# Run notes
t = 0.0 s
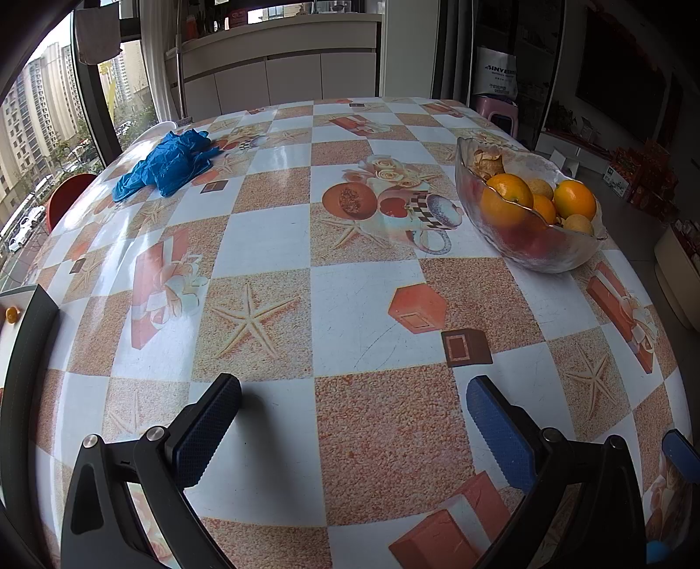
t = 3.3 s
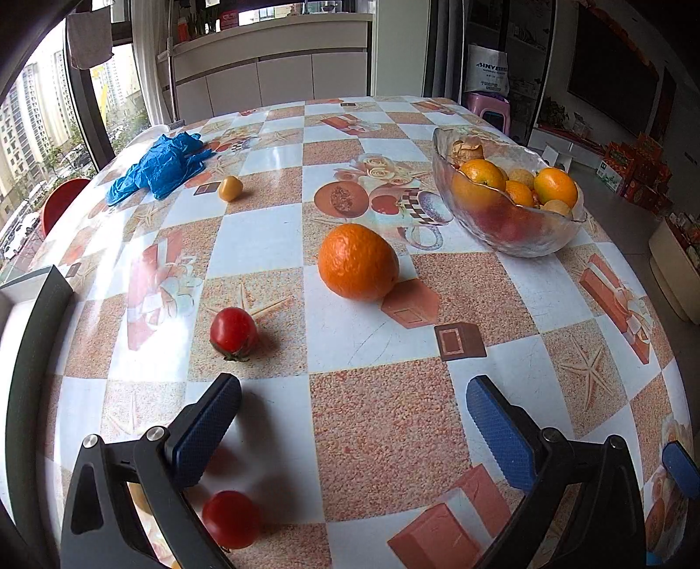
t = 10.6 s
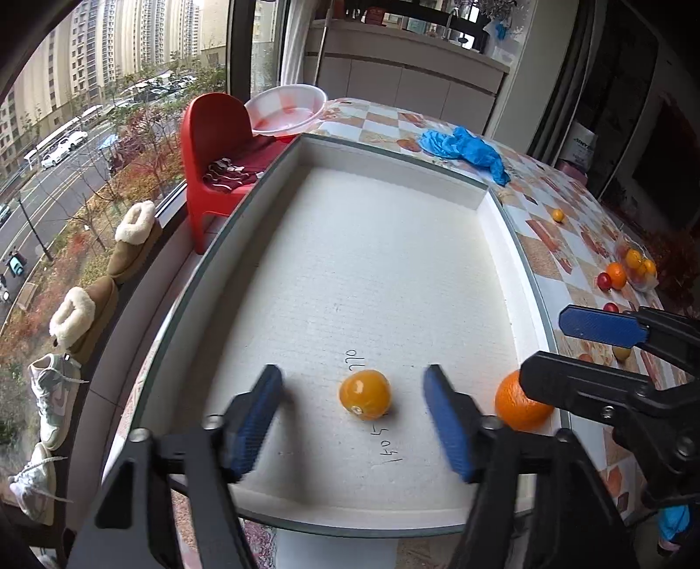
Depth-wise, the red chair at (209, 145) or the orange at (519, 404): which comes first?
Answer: The orange.
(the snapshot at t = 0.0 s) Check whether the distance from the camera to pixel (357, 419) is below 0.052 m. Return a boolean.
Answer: False
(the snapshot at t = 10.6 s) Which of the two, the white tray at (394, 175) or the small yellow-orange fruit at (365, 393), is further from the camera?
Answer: The white tray.
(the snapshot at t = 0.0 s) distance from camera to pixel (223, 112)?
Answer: 1.106 m.
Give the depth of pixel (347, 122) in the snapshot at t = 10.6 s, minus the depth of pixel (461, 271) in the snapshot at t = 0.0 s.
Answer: 0.224 m.
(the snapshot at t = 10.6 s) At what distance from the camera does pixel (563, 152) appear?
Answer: 1.143 m.
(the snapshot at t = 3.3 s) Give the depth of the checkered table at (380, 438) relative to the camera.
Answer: 0.100 m.
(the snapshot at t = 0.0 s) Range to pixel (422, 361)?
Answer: 0.120 m.
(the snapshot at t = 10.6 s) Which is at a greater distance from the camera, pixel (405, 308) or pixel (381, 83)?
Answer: Pixel (381, 83).
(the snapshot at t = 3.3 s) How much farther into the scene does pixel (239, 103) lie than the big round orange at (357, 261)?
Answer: 0.969 m.
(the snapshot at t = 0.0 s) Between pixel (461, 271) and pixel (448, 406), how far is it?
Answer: 0.083 m.
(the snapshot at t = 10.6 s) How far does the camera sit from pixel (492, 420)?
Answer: 0.073 m.
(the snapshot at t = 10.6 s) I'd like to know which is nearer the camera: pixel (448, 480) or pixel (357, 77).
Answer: Pixel (448, 480).
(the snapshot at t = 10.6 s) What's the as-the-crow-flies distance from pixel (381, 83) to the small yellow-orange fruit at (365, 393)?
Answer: 1.663 m.
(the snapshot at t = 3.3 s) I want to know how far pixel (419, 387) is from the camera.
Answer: 0.113 m.
